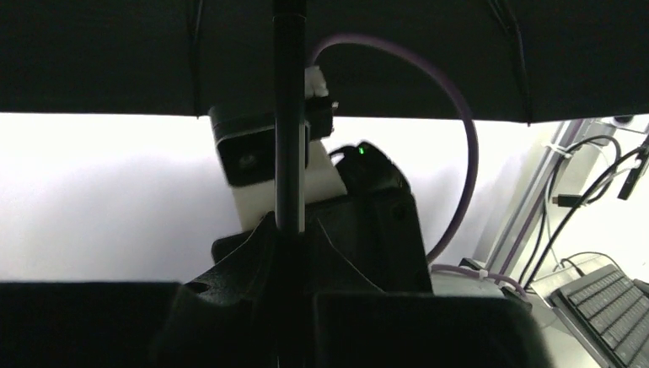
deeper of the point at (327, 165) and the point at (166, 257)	the point at (166, 257)
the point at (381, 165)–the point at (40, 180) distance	66.9 cm
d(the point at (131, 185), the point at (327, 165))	55.5 cm
